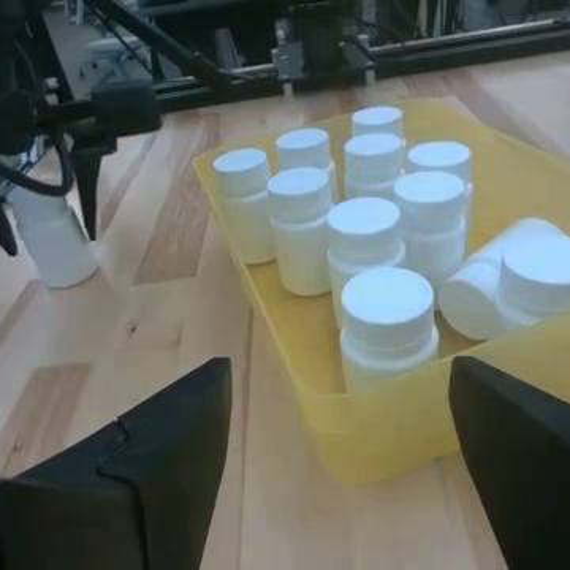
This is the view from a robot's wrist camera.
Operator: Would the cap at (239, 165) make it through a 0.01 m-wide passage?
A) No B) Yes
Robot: A)
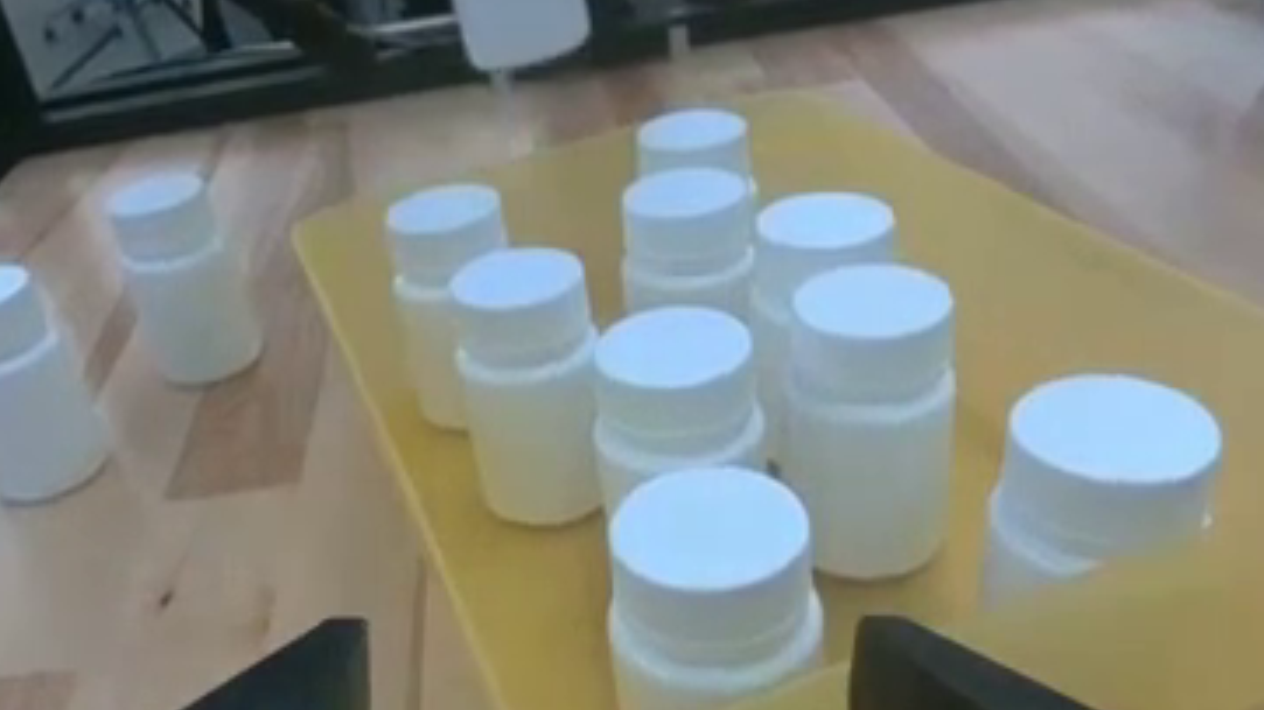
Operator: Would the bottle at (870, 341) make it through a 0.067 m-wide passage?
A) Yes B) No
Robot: A)
